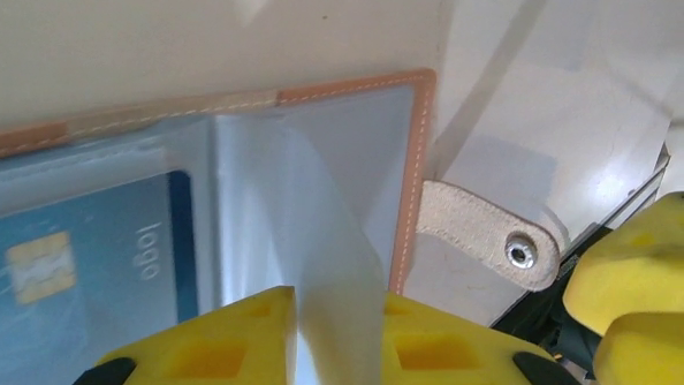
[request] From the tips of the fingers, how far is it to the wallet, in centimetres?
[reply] 4.6 cm
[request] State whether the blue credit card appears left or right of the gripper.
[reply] left
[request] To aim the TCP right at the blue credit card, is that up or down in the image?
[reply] up
